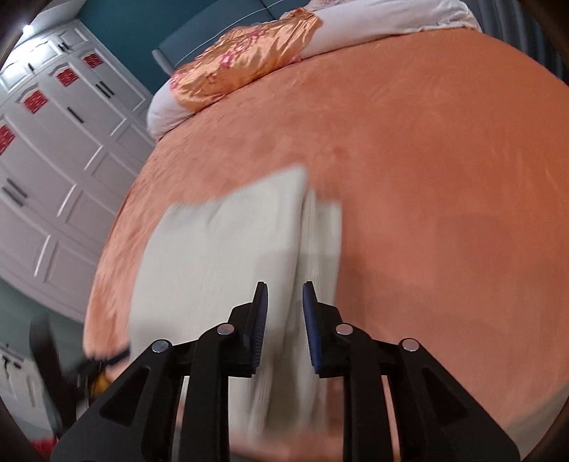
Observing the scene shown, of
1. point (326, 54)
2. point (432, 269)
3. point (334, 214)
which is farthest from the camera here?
point (326, 54)

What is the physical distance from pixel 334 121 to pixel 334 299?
272mm

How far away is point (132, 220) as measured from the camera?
0.564m

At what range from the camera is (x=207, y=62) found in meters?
0.675

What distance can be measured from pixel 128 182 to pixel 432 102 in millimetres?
1779

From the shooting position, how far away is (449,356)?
0.353 feet

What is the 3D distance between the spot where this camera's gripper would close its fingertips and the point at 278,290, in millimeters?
26

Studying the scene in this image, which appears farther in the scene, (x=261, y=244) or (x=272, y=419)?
(x=261, y=244)

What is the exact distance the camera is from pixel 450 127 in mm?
199

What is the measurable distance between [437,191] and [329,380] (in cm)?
20.0

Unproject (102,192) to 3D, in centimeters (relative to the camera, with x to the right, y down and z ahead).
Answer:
(-123.6, -27.0, 108.7)

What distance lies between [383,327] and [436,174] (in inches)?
6.45

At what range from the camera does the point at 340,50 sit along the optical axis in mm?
523

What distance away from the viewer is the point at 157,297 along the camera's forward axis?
0.205 meters

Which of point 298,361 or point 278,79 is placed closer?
point 298,361

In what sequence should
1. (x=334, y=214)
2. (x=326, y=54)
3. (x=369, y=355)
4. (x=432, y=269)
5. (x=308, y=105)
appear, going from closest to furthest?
(x=369, y=355)
(x=432, y=269)
(x=334, y=214)
(x=308, y=105)
(x=326, y=54)

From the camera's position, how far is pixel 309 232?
0.186 m

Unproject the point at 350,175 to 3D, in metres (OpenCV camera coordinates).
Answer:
(0.077, -0.065, 0.239)

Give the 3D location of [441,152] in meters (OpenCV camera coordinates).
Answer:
(0.180, -0.090, 0.192)

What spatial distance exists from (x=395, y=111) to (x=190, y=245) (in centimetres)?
33.4

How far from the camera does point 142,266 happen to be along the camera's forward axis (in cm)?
24.5

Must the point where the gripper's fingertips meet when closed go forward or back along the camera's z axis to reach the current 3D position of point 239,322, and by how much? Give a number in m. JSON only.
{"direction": "back", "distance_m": 0.041}

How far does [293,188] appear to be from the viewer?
0.668 ft

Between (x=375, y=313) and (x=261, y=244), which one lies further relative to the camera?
(x=261, y=244)

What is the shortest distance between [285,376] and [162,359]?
3.92 inches

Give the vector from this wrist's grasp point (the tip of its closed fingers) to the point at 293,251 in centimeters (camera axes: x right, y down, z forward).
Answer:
(0.6, -2.1, 4.1)

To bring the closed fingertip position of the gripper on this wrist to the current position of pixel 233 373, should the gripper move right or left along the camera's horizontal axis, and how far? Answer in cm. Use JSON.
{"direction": "left", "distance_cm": 2.0}
